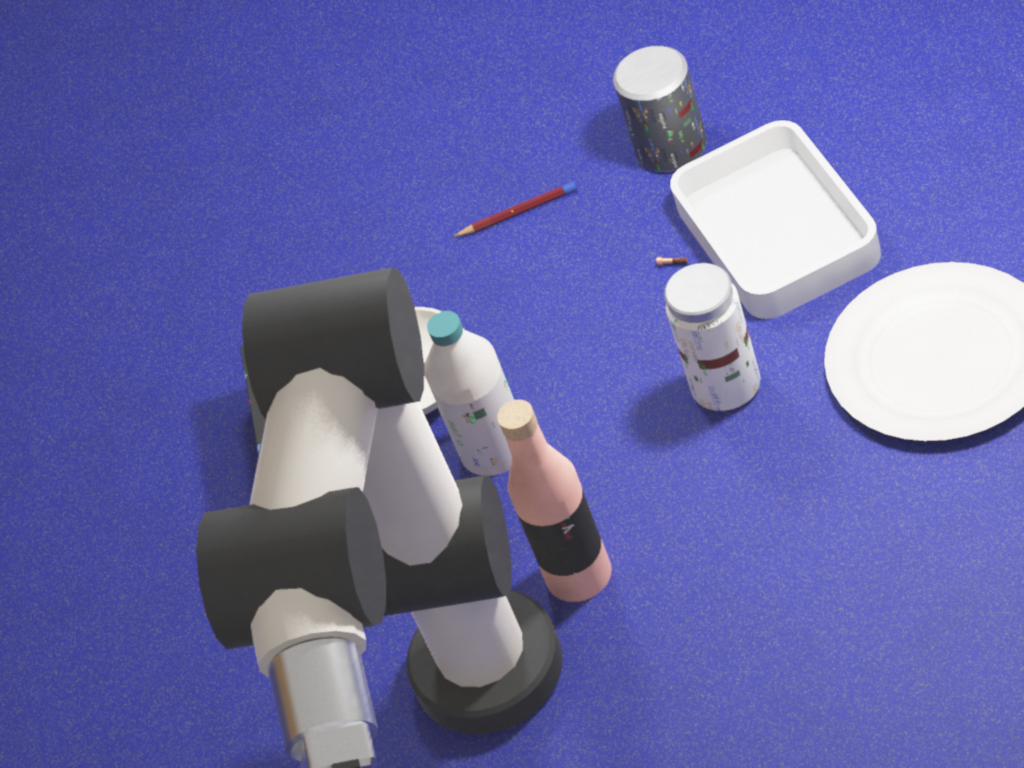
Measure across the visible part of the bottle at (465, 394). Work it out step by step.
Real size ≈ 6.5 cm
Edges: (438, 406), (504, 378)
Size in pixels = √((504 − 438)² + (406 − 378)²) = 72 px
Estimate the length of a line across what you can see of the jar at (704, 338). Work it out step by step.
Real size ≈ 6.5 cm
Edges: (677, 347), (746, 326)
Size in pixels = √((746 − 677)² + (347 − 326)²) = 72 px
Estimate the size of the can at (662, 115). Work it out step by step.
Real size ≈ 12.4 cm
Edges: (642, 49), (679, 168)
Size in pixels = √((679 − 642)² + (168 − 49)²) = 125 px
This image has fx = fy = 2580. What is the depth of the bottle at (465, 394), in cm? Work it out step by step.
Distance from the camera = focal length × real size ÷ size in pixels = 2580 × 6.5 ÷ 72 = 232.9 cm
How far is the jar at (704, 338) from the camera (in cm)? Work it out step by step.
Distance from the camera = focal length × real size ÷ size in pixels = 2580 × 6.5 ÷ 72 = 232.9 cm
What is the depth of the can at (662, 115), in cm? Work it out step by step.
Distance from the camera = focal length × real size ÷ size in pixels = 2580 × 12.4 ÷ 125 = 255.9 cm
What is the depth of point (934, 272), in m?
2.39
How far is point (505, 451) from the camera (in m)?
2.37
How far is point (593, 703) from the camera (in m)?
2.20
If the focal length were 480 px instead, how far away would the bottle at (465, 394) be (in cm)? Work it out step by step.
Distance from the camera = focal length × real size ÷ size in pixels = 480 × 6.5 ÷ 72 = 43.3 cm
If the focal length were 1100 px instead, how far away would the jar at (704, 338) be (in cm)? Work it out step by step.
Distance from the camera = focal length × real size ÷ size in pixels = 1100 × 6.5 ÷ 72 = 99.3 cm
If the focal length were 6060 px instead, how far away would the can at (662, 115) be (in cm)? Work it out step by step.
Distance from the camera = focal length × real size ÷ size in pixels = 6060 × 12.4 ÷ 125 = 601.2 cm
